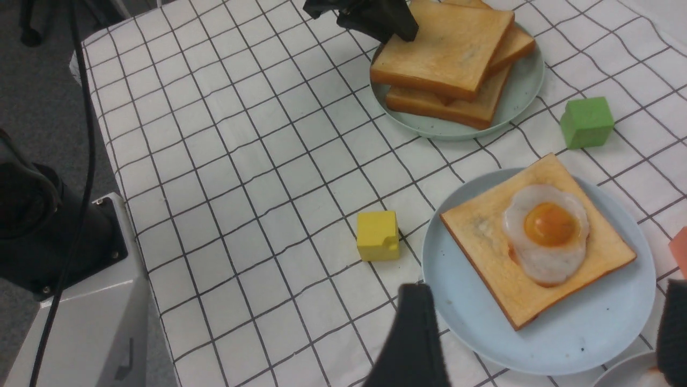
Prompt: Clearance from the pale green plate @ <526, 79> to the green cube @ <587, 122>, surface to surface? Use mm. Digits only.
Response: 42

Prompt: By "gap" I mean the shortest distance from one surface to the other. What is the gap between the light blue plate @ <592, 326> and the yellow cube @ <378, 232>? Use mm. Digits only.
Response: 23

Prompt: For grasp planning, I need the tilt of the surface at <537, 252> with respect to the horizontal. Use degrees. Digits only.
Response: 16

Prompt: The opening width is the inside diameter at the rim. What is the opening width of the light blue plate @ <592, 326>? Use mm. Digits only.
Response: 181

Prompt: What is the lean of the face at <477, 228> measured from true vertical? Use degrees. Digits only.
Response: 80

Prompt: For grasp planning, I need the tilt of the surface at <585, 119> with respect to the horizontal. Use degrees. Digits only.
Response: 3

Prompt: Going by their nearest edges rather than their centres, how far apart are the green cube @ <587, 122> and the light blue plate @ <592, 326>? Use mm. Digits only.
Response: 47

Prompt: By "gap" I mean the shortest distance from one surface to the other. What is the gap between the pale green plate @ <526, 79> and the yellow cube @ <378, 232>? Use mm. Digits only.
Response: 103

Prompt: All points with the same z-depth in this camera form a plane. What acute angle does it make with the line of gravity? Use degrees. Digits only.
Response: 57

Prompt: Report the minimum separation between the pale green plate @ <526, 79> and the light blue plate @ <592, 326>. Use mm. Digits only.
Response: 51

